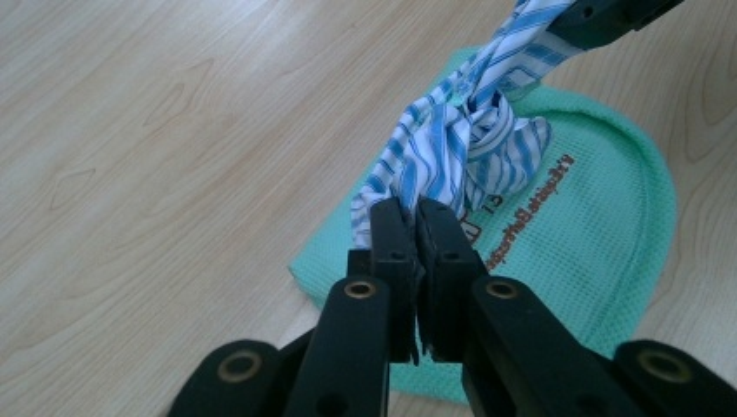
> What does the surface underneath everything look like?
It is a pale surface with a light wood-grain pattern.
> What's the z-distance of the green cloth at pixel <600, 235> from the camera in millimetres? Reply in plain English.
Seen from the camera, the green cloth at pixel <600, 235> lies at a depth of 185 mm.
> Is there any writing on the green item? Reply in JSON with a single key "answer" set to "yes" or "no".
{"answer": "yes"}
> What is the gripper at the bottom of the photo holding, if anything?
It is pinching a piece of blue and white striped fabric.
